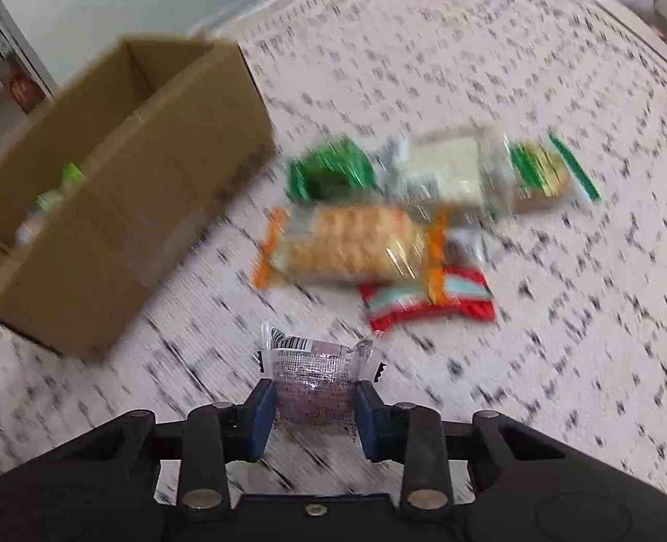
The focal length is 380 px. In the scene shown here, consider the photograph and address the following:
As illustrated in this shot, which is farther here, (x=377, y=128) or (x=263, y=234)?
(x=377, y=128)

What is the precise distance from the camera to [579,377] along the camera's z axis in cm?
16.4

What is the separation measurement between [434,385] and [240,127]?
0.180m

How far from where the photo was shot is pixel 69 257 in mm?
158

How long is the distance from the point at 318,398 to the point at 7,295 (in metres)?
0.152

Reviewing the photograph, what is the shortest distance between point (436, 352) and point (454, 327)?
0.055 feet

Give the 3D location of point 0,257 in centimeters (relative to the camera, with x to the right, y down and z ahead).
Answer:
(-24.3, -1.5, 20.3)

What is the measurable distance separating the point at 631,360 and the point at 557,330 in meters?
0.051

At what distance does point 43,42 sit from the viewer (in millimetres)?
766

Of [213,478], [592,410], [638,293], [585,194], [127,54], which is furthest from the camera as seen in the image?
[127,54]

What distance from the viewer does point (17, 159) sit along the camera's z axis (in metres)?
0.215

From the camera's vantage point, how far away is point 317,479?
162mm

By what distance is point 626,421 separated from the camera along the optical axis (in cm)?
14.6

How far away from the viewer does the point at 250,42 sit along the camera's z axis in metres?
0.345

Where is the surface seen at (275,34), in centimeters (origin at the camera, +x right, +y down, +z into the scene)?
(-5.8, -25.2, 34.8)

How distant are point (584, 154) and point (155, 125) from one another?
0.932ft

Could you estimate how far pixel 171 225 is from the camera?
0.209 metres

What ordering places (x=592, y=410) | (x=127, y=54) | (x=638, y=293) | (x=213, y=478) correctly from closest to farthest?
(x=213, y=478) → (x=592, y=410) → (x=638, y=293) → (x=127, y=54)

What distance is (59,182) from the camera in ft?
0.847

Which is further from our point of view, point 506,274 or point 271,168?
point 271,168

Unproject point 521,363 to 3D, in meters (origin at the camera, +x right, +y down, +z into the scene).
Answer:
(0.096, 0.045, 0.175)

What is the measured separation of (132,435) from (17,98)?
5.609 ft

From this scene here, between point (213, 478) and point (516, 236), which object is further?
point (516, 236)
